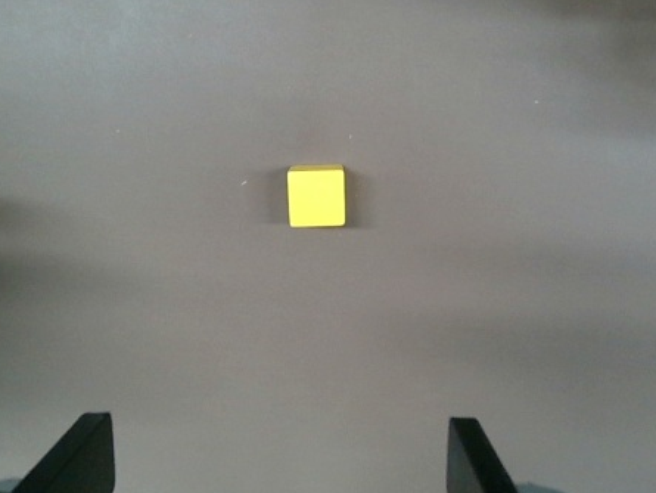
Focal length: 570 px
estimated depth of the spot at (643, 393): 23 inches
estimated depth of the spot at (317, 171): 20 inches
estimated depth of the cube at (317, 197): 20 inches
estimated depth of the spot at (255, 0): 20 inches
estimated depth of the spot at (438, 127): 21 inches
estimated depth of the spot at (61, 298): 23 inches
